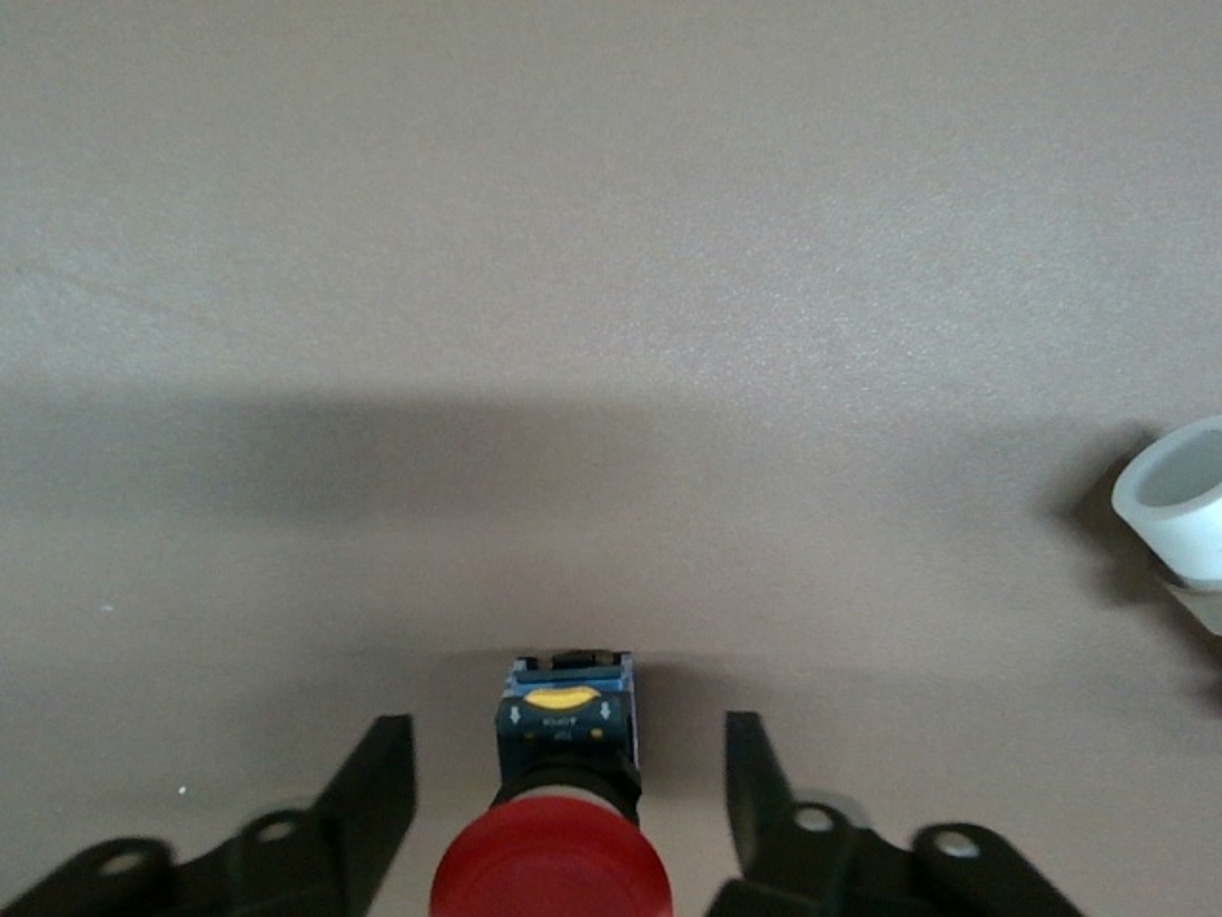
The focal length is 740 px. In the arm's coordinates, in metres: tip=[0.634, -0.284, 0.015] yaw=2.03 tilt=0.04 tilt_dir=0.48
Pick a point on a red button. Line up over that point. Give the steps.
Red button: pixel (554, 875)
Spot straight below the gripper: (570, 746)
Gap right in the image ≈ 0.001 m
Gap up in the image ≈ 0.007 m, ignoring height (the point only appears below the landing spot because of the viewpoint)
Image right, in the arm's axes = (cos(yaw), sin(yaw)) = (cos(2.03), sin(2.03)) = (-0.443, 0.896)
Image up, in the arm's axes = (-sin(yaw), cos(yaw)) = (-0.896, -0.443)
Move = gap right * image right + gap up * image up = 0.001 * (-0.443, 0.896) + 0.007 * (-0.896, -0.443) = (-0.007, -0.002) m
New position = tip + move = (0.634, -0.284) + (-0.007, -0.002) = (0.627, -0.286) m
Length of the move = sqrt((-0.007)^2 + (-0.002)^2) = 0.007 m
Lined up before the move (within 0.02 m)? 0.007 < 0.02, so yes
